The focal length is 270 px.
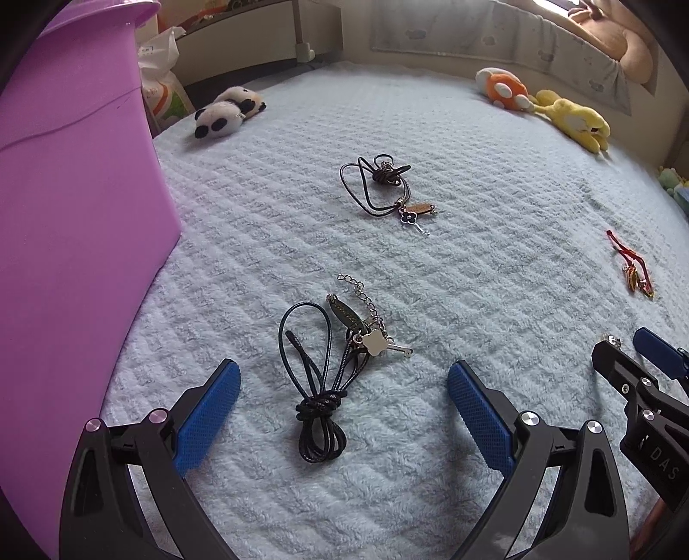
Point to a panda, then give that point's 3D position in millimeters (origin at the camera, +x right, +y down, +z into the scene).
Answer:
(224,113), at (-161, -234, 270)

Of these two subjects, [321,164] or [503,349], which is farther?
[321,164]

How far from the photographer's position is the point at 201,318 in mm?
128

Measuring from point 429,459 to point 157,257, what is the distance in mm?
192

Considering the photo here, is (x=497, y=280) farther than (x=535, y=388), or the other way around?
(x=497, y=280)

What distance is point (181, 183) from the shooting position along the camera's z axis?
22.0cm

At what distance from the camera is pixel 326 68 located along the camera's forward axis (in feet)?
2.013

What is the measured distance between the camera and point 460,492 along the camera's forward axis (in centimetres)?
7.6

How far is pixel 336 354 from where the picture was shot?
0.115 metres

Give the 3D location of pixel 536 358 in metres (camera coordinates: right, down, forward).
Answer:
(0.099, 0.036, 0.107)

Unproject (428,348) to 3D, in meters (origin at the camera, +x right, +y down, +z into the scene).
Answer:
(0.039, 0.028, 0.116)

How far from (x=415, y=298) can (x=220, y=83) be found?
2.857 feet

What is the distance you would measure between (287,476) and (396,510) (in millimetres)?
46

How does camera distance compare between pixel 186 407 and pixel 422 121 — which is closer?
pixel 186 407

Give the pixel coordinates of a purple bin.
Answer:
[73, 215]

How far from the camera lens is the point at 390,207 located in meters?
0.170

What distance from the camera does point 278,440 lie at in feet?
0.306

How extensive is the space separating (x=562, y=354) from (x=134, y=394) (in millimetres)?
234

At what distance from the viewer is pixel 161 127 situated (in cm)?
44.3
